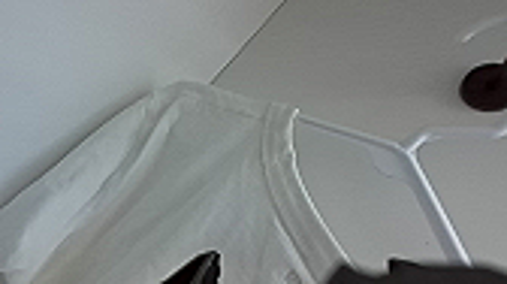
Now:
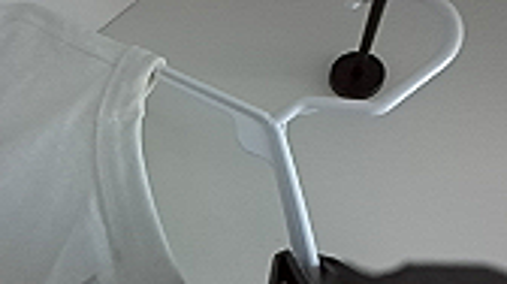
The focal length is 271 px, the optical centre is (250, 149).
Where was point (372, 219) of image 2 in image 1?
out of view
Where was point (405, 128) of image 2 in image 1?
out of view
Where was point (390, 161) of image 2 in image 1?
out of view
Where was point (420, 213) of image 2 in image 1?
out of view
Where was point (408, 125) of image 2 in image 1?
out of view
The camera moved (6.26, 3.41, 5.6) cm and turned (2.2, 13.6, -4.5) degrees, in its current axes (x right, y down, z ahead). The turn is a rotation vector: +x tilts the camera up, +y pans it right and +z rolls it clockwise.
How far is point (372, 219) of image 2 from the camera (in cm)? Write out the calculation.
In image 1: out of view, so can't triangulate
Depth ≈ 22.7 cm
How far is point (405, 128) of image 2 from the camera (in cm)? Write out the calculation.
In image 1: out of view, so can't triangulate
Depth ≈ 24.1 cm
